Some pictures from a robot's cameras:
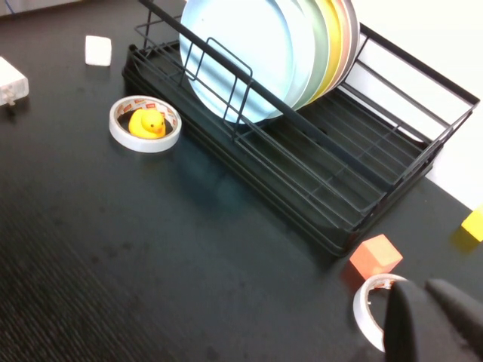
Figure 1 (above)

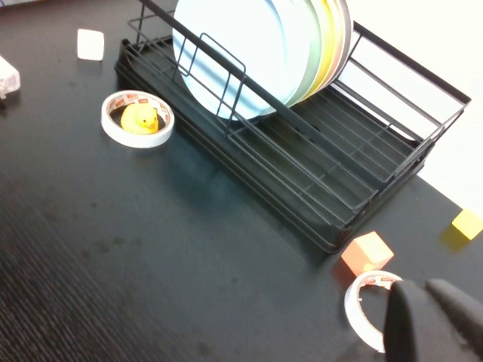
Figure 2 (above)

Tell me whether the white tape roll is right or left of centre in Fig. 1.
Left.
